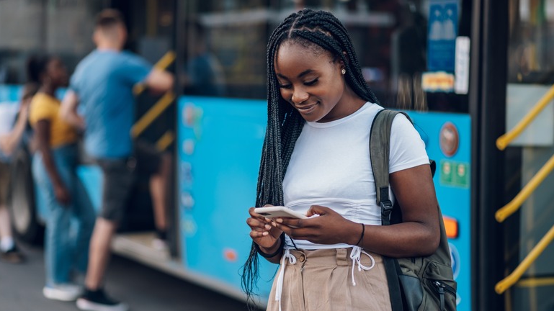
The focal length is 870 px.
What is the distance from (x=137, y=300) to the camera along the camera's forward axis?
632 cm

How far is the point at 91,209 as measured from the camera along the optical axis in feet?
20.6

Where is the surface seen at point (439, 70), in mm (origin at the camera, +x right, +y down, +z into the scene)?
(747, -393, 3994)

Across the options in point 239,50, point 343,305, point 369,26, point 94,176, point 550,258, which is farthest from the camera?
point 94,176

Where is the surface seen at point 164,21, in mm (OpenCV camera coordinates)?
(-900, -1070, 6943)

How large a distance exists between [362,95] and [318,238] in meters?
0.45

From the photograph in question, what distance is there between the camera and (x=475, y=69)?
3.78m

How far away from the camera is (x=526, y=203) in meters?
3.77

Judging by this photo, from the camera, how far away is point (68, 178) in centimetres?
616

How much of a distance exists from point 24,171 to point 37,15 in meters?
1.48

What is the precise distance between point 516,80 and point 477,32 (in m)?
0.27

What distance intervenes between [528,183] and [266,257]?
174cm

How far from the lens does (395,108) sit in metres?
4.32

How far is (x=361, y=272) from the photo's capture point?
7.40ft

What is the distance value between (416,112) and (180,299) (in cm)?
293

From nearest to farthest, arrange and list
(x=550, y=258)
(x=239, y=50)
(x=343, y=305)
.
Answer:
(x=343, y=305) < (x=550, y=258) < (x=239, y=50)

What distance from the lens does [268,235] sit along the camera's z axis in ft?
7.70

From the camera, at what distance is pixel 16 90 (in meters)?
8.70

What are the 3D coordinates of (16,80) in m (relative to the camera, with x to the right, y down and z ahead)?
(-2.64, -0.76, 8.79)

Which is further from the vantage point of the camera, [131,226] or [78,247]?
[131,226]

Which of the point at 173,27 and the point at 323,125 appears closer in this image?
the point at 323,125

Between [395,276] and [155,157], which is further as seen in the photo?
[155,157]

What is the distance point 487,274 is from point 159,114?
4.25 m
